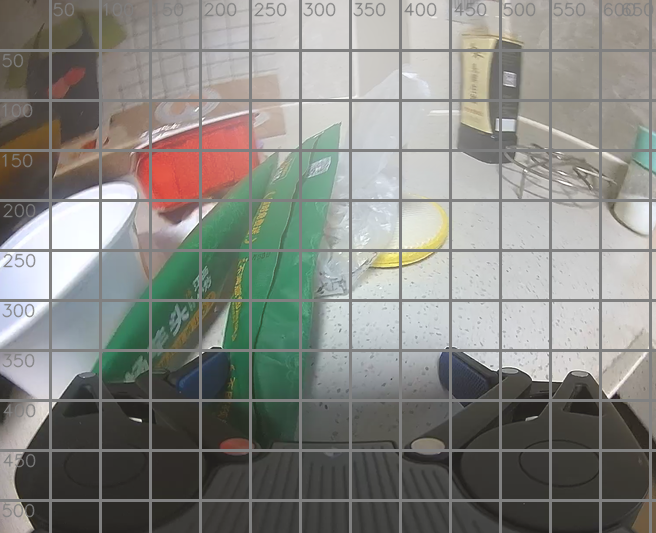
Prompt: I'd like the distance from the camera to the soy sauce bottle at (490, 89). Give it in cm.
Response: 33 cm

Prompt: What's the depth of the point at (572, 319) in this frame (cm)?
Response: 16 cm

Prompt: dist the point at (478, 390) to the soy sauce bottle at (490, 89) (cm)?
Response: 40 cm

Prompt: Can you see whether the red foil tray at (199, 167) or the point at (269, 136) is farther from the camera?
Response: the point at (269, 136)

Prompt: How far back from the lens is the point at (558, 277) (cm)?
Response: 20 cm

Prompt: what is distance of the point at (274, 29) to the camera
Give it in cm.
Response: 45 cm

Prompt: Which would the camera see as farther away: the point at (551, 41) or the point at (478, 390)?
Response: the point at (551, 41)

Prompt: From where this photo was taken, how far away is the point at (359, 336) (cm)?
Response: 17 cm

